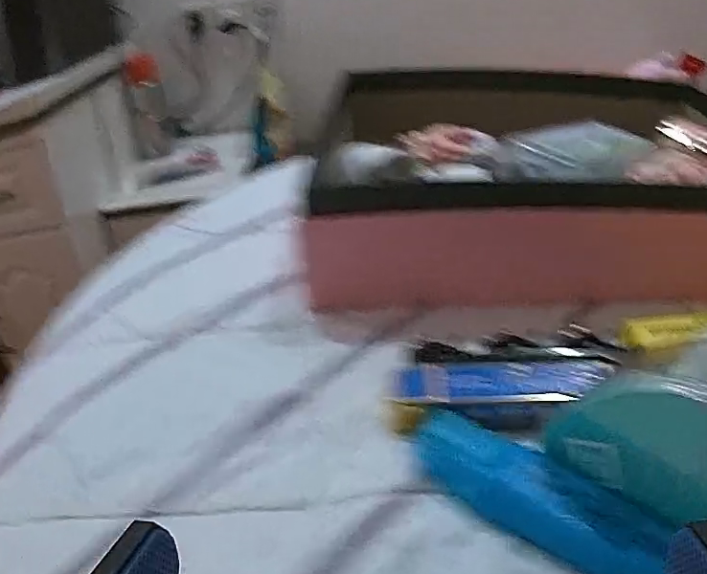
How far is it from the spot at [565, 148] over to the blue case seen at [528, 501], in inches? A rough figure will do. Reply in plain English.
=> About 9 inches, straight-line.
From the spot at [322, 448], how far is the spot at [236, 142], in inches? A rough figure will do. Reply in plain English.
=> Roughly 50 inches in a straight line.
Distance of the spot at [322, 448] from the lens, in inches? A rough figure will do. Reply in plain English.
=> I'd say 8 inches.
